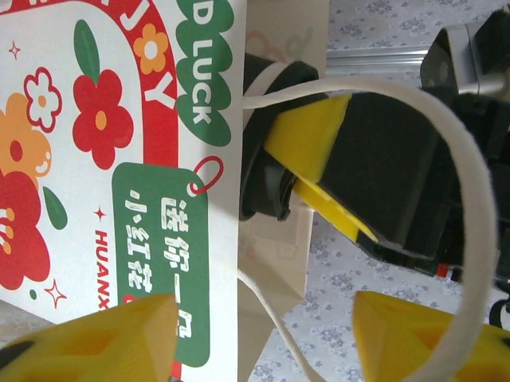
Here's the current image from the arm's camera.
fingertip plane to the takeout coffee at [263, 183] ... 60 millimetres
